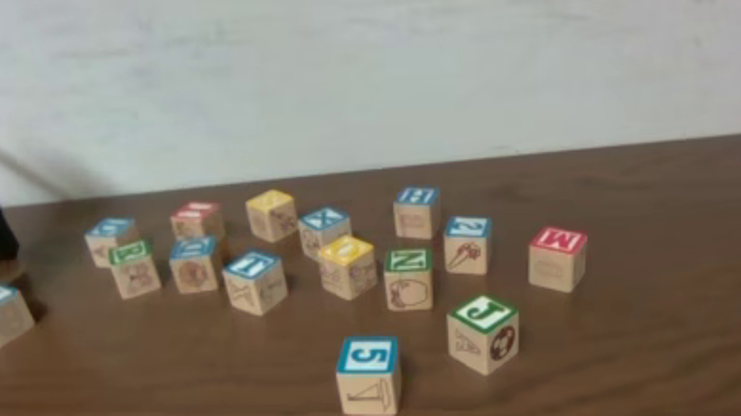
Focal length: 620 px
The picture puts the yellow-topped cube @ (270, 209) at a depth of 49.8 cm.
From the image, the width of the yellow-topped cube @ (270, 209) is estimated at 3.9 cm.
